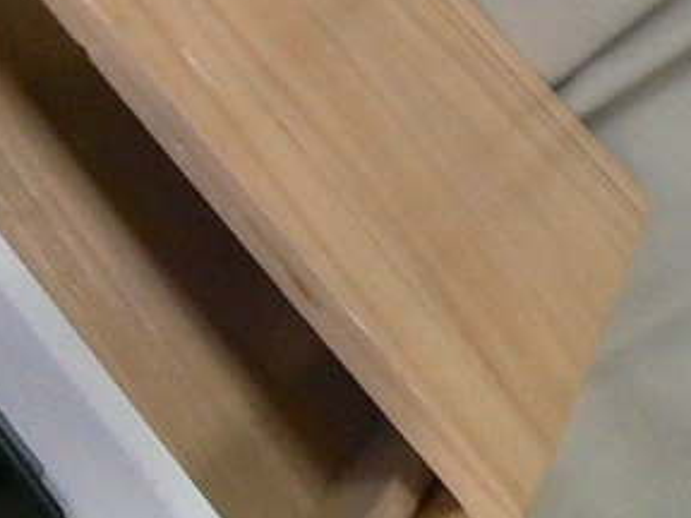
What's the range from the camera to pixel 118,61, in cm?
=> roughly 24 centimetres
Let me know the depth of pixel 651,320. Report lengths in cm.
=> roughly 51 centimetres
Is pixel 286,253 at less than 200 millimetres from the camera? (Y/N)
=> N
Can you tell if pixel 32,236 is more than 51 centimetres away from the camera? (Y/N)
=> N
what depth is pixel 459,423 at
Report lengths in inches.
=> roughly 10 inches
